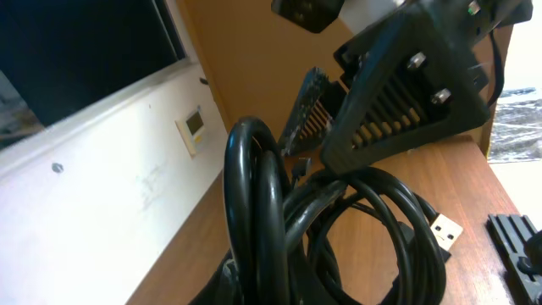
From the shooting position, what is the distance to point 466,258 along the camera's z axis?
502mm

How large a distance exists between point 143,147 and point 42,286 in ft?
1.118

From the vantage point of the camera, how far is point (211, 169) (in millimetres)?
960

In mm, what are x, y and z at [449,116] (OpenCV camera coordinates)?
(84, -17, 128)

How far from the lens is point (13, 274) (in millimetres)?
439

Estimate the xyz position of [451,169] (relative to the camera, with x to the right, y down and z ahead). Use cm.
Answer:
(47.2, 4.2, 71.4)

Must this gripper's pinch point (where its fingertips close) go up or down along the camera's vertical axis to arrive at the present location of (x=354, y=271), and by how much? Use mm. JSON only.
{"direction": "down", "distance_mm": 199}

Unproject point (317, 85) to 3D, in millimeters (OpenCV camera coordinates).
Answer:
(39, -58, 237)

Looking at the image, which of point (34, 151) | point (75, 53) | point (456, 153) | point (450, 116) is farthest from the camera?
point (456, 153)

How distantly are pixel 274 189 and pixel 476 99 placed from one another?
0.110 meters

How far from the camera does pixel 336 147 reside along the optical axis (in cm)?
13.2

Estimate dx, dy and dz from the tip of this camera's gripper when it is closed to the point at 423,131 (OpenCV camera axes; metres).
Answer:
(0.074, -0.044, 0.036)

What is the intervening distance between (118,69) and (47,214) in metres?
0.425

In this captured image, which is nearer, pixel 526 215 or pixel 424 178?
pixel 526 215

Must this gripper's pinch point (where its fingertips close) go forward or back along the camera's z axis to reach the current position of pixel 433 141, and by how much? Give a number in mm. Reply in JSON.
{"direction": "forward", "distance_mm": 37}

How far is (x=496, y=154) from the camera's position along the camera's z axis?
1.902m

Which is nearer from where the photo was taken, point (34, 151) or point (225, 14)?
point (34, 151)

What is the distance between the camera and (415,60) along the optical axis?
0.407 feet

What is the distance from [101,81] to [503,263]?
94.9 cm

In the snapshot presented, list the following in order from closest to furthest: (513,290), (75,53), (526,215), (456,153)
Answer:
1. (513,290)
2. (526,215)
3. (75,53)
4. (456,153)

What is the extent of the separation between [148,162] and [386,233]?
23.55 inches

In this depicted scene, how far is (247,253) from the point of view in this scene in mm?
71

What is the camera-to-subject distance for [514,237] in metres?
0.491

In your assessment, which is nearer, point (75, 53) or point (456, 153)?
point (75, 53)

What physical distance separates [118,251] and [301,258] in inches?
26.21

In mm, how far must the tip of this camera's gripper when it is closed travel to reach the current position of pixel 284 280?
28

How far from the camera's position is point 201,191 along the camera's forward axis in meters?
0.905
